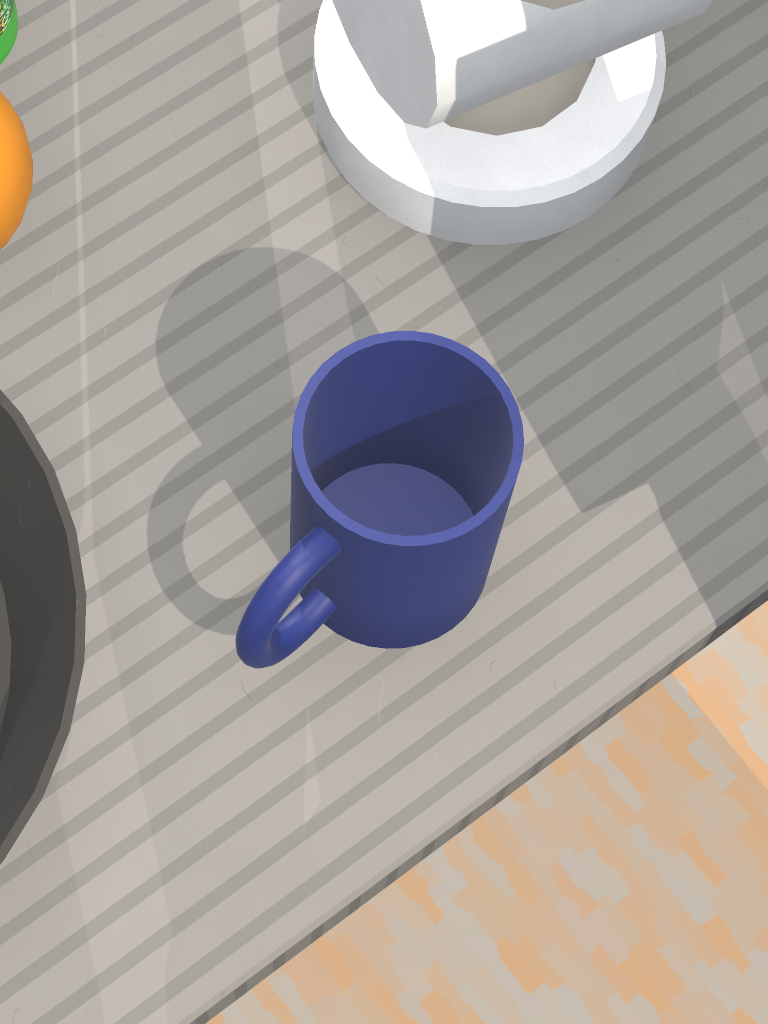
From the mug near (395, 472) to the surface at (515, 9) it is 0.16 m.
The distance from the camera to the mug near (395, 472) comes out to 0.69 m.
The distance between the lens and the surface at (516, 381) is 0.71 m.
